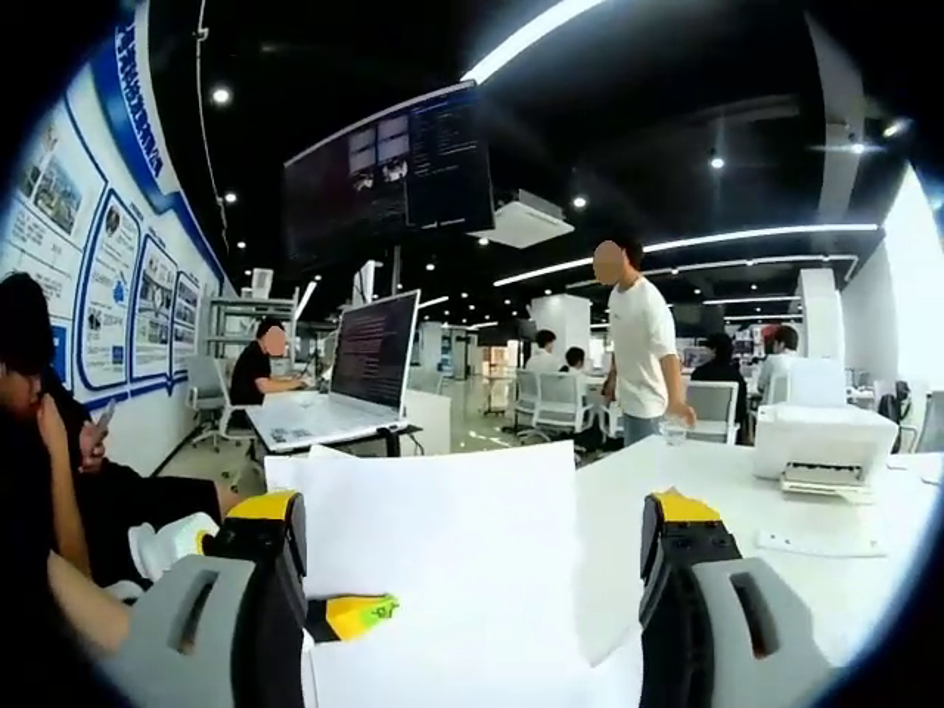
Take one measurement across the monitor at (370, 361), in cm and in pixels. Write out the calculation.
Actual span ≈ 22.1 cm
Edges: (364, 400), (381, 300)
Apparent span = √((381 - 364)² + (400 - 300)²) = 101 px
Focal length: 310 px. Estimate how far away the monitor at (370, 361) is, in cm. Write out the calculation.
Depth = focal length · actual span / apparent span = 310 · 22.1 / 101 = 67.8 cm
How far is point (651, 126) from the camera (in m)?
1.697
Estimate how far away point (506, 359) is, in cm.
510.3
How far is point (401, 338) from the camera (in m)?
0.574
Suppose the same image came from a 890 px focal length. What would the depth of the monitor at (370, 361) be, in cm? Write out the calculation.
Depth = focal length · actual span / apparent span = 890 · 22.1 / 101 = 194.7 cm
